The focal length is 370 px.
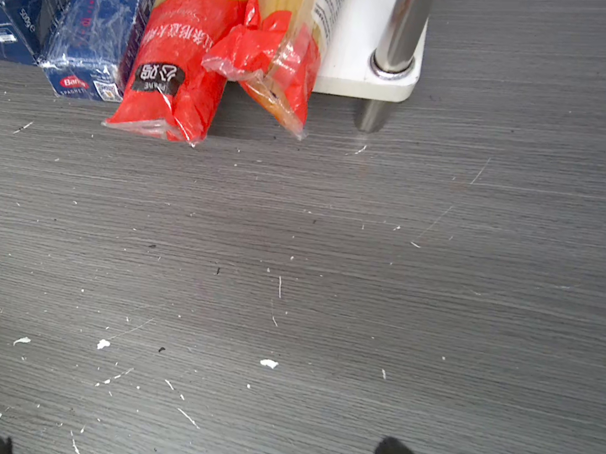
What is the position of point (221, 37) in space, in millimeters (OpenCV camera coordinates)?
(-61, -129, 270)

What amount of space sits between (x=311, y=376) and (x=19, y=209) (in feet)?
0.993

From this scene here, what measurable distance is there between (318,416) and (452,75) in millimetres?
300

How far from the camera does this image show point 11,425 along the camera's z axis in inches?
9.50

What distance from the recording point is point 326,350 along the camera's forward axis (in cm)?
29.4

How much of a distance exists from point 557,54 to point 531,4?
56mm

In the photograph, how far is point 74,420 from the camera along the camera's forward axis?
25.0 cm

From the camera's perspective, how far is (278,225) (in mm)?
324

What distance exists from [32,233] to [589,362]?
1.449 ft

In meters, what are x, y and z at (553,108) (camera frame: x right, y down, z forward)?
(0.194, -0.090, 0.384)

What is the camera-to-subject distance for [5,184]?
1.017ft

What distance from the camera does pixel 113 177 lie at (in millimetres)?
325

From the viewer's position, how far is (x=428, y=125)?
0.370 m

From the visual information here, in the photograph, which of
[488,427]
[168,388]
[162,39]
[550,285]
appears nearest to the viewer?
[162,39]

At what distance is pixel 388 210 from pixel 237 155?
0.447 feet

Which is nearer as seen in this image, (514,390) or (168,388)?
(168,388)

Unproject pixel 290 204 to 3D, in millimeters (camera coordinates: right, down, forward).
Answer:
(-15, -18, 332)

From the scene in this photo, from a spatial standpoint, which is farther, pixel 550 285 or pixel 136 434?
pixel 550 285

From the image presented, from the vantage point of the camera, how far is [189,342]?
282mm

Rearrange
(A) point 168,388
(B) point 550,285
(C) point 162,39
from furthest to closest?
(B) point 550,285, (A) point 168,388, (C) point 162,39

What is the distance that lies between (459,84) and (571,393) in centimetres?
23.9

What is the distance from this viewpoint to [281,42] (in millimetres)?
240

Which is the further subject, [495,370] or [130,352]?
[495,370]
